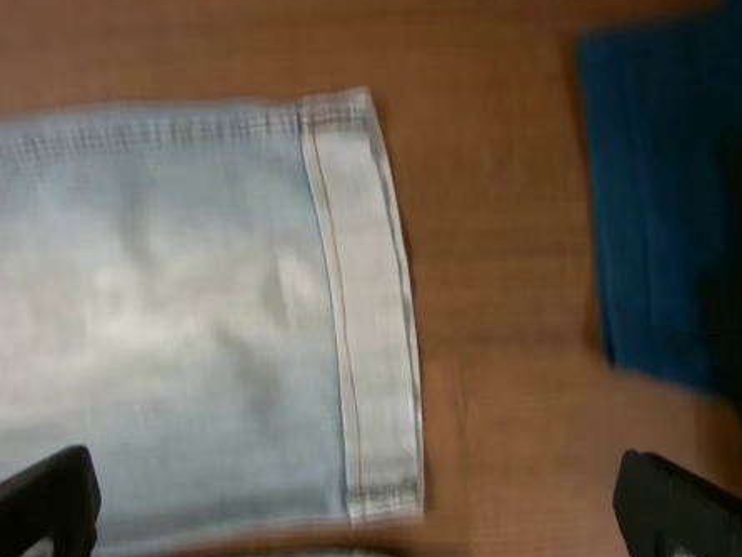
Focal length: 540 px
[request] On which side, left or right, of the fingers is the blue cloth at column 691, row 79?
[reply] right
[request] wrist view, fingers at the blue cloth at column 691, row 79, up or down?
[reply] up
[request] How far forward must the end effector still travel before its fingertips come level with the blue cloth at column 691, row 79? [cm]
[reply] 19.7
